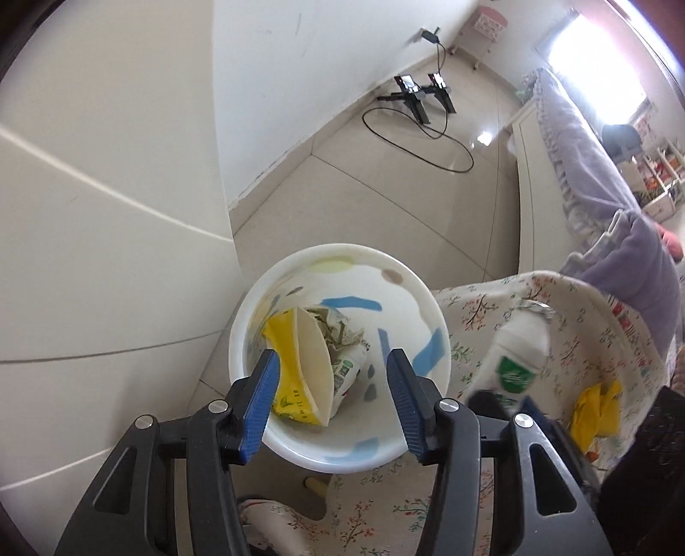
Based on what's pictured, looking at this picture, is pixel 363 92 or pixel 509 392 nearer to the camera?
pixel 509 392

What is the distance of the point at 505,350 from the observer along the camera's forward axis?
22.3 centimetres

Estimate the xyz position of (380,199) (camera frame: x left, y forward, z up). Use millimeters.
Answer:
(-121, 662, 235)

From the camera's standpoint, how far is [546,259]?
1.767 feet

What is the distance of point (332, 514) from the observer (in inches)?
8.97

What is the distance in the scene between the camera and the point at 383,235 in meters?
0.63

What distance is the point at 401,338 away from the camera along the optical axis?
278 mm

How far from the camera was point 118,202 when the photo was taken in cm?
9.7

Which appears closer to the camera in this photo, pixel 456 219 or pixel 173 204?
pixel 173 204

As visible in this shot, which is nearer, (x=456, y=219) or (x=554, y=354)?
(x=554, y=354)

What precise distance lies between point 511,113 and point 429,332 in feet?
7.21

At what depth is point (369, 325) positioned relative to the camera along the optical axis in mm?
324

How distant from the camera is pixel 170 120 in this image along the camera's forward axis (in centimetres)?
9.9

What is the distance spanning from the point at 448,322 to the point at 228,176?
1.330 feet

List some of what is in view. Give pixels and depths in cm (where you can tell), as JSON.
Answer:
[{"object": "yellow wrapper", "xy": [291, 364]}, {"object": "white bin", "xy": [428, 299], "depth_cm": 23.4}]

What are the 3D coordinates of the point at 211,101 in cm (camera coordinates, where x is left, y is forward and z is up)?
(7.6, 11.9, 11.6)

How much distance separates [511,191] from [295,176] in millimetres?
905

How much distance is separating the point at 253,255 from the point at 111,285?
1.384 ft
